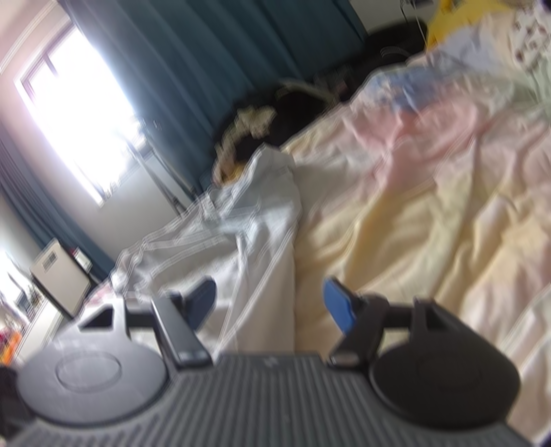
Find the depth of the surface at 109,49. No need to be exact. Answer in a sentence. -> The distance between the camera and the surface at 109,49 comes out to 1.1 metres.
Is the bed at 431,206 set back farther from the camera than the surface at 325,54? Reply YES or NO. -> NO.
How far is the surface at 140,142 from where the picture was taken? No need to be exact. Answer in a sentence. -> The range from the camera to the surface at 140,142 is 1.3 metres.
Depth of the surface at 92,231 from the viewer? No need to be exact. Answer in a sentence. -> The photo places the surface at 92,231 at a depth of 1.7 metres.
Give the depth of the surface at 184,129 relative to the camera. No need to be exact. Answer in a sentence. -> The distance between the lens and the surface at 184,129 is 1.5 metres.
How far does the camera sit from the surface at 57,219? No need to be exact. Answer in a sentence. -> The photo places the surface at 57,219 at a depth of 1.5 metres.
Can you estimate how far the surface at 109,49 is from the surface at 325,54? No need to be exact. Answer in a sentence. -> A string stretched from the surface at 325,54 to the surface at 109,49 would measure 1.5 metres.
